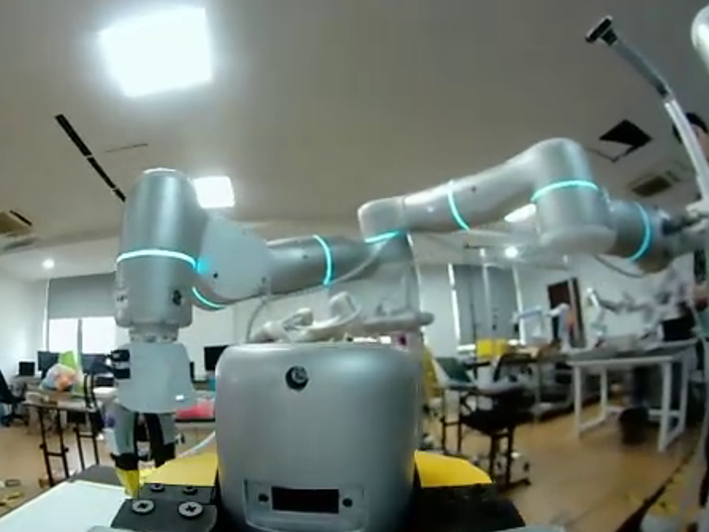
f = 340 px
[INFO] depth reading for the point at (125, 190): 268 cm.
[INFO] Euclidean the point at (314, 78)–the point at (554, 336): 526 cm.
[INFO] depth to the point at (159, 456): 33 cm.
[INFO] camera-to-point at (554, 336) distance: 490 cm.
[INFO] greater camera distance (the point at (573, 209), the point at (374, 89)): The point at (374, 89).
